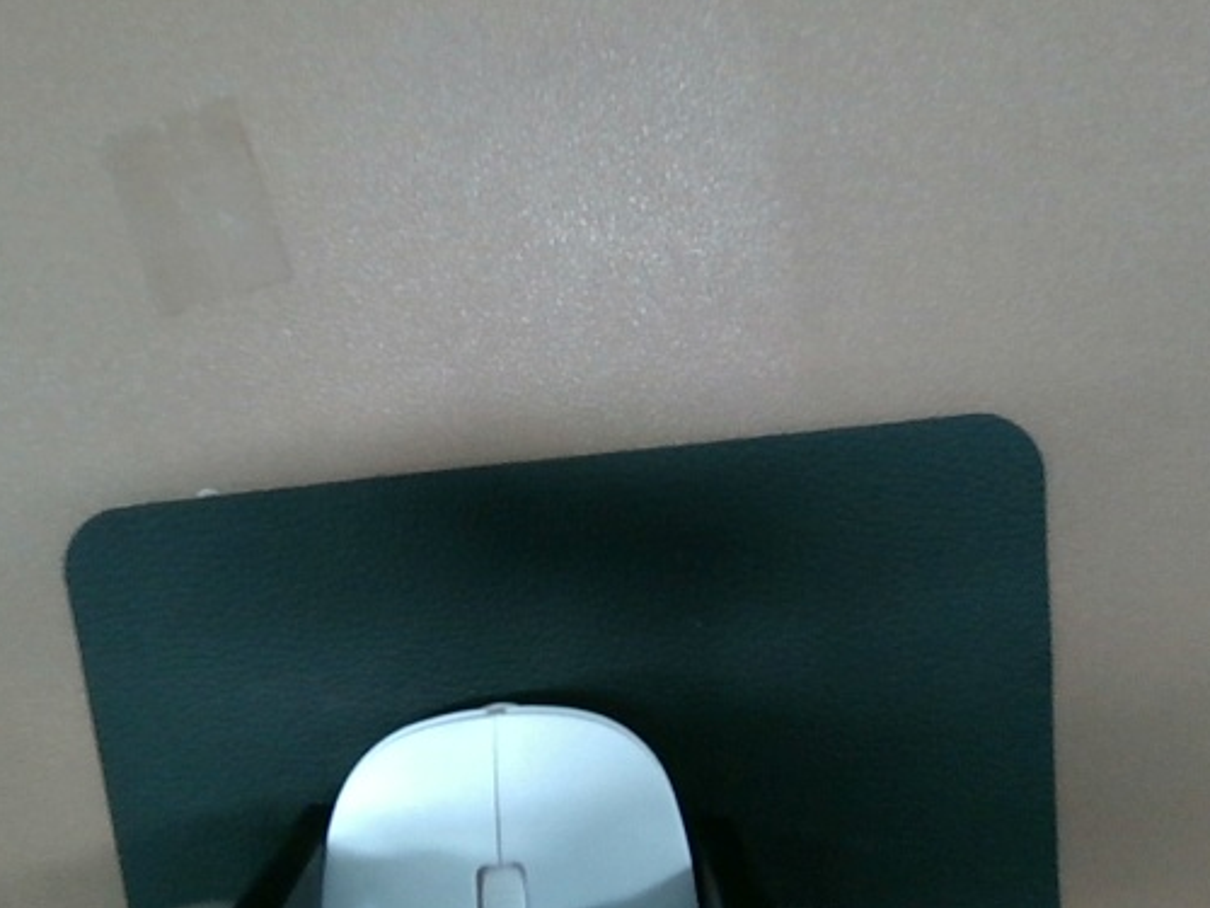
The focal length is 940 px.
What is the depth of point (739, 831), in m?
0.159
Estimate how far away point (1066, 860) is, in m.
0.161
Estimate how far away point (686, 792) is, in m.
0.158
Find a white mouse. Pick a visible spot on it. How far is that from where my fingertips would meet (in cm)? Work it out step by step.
Where the fingertips would meet: pixel (517, 856), depth ≈ 16.4 cm
White mouse: pixel (499, 882), depth ≈ 13.3 cm
Forward = object depth − fingertip depth = 13.3 − 16.4 = -3.1 cm
Right of the fingertips ≈ -0.1 cm
Down from the fingertips ≈ -0.8 cm
Straight-line distance = √(forward² + right² + down²) = √((-3.1)² + (-0.1)² + (-0.8)²) = 3.2 cm
